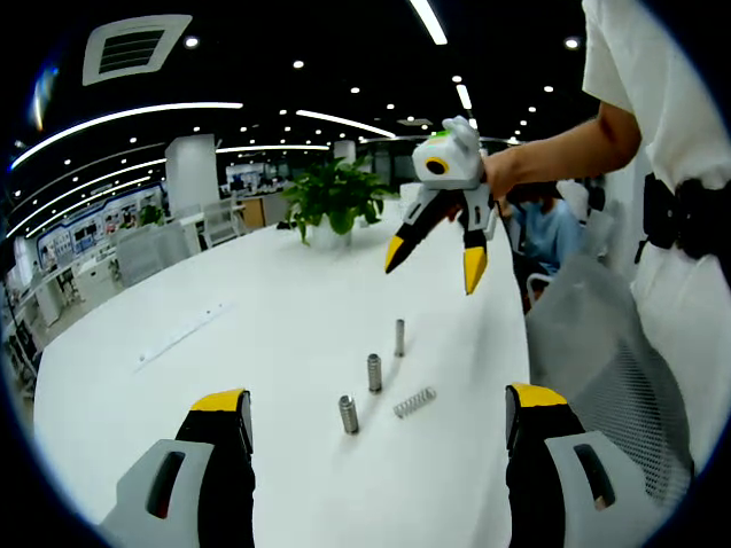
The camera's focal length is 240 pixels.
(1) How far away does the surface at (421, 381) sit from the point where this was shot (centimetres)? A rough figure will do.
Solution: 28
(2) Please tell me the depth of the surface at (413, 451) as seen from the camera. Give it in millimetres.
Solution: 196
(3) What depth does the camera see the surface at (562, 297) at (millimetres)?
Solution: 303
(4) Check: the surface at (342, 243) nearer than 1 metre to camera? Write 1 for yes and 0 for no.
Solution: 1
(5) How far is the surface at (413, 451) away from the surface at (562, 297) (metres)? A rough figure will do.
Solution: 0.33
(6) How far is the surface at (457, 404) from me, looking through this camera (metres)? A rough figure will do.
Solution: 0.24
